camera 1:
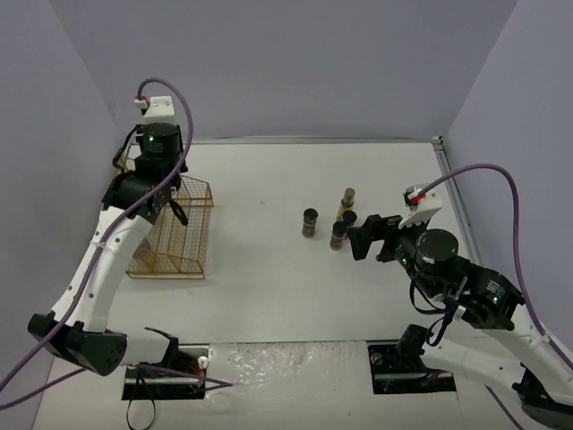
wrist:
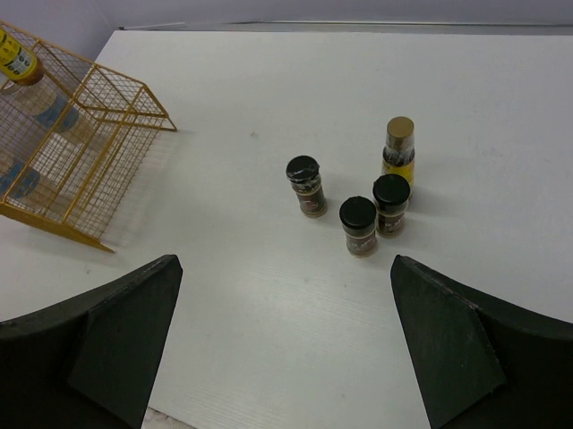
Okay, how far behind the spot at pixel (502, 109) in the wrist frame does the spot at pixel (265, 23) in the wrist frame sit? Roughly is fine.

10 inches

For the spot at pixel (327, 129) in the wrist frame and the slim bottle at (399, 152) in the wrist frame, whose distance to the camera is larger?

the spot at pixel (327, 129) in the wrist frame

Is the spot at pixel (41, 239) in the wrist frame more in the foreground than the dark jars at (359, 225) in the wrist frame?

no

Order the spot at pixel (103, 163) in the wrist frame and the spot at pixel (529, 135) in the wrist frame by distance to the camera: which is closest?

the spot at pixel (529, 135) in the wrist frame

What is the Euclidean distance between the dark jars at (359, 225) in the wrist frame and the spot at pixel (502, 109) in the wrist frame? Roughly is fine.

13 inches

